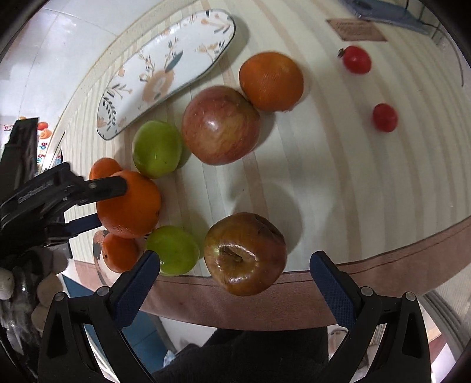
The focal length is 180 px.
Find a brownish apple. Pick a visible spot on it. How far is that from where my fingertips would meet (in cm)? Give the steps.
Where the fingertips would meet: at (235, 250), depth ≈ 12.9 cm
Brownish apple: at (245, 253), depth ≈ 11.7 cm
Forward = object depth − fingertip depth = 11.7 − 12.9 = -1.2 cm
Right of the fingertips ≈ 0.7 cm
Down from the fingertips ≈ -0.1 cm
Total distance = √(forward² + right² + down²) = √((-1.2)² + 0.7² + (-0.1)²) = 1.4 cm
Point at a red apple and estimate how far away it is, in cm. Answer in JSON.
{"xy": [221, 125], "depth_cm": 11.7}
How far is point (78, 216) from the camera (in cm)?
34.0
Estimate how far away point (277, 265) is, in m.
0.120
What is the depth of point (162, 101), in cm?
17.3
